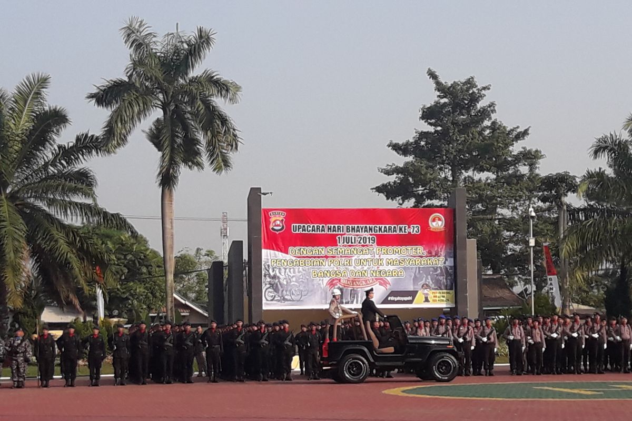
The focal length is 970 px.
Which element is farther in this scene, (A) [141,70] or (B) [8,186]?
(A) [141,70]

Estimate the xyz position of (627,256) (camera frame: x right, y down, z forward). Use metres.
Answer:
(10.98, 1.62, 34.03)

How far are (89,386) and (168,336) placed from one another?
8.15 ft

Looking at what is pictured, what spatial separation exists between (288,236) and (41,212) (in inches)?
350

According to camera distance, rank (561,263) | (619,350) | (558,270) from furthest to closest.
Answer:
(558,270) → (561,263) → (619,350)

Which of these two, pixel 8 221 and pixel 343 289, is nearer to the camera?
pixel 8 221

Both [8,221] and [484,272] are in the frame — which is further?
[484,272]

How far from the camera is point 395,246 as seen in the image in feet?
115

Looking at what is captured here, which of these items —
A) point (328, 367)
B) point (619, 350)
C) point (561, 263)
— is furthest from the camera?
point (561, 263)

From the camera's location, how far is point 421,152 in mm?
63906

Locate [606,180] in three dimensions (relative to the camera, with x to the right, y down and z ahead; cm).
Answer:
(1035, -106, 3434)

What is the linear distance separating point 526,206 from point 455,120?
7250 mm

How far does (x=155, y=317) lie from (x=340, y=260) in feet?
115

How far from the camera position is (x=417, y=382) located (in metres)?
23.3

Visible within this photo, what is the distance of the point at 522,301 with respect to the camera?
55.7 metres

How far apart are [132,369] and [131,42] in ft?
46.3

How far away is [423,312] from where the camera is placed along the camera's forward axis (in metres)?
35.8

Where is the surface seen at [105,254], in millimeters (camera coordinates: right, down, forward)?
(-6692, 1415, 30703)

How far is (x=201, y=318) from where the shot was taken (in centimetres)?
7500

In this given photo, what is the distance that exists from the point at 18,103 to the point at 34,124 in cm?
189

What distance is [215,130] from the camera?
35750 millimetres

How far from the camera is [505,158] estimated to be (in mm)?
62594

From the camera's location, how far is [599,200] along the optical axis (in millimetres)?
36281
